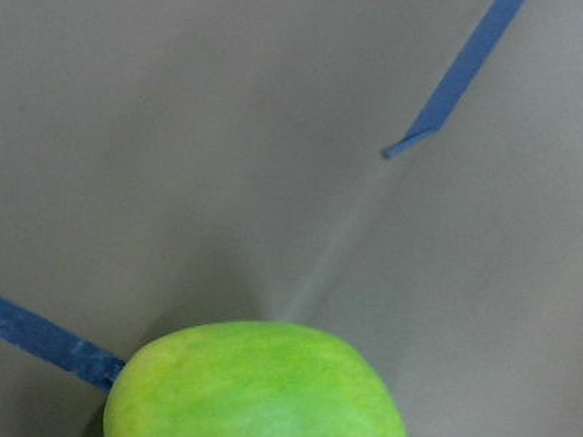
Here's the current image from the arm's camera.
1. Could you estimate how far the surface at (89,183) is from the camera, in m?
about 0.175 meters
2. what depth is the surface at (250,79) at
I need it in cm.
about 18.9 centimeters
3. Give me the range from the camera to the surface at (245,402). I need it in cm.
about 15.3 centimeters
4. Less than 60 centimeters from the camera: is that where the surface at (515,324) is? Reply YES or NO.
YES
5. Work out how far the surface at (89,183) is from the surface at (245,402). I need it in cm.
about 7.1 centimeters
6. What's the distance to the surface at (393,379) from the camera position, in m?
about 0.232 meters
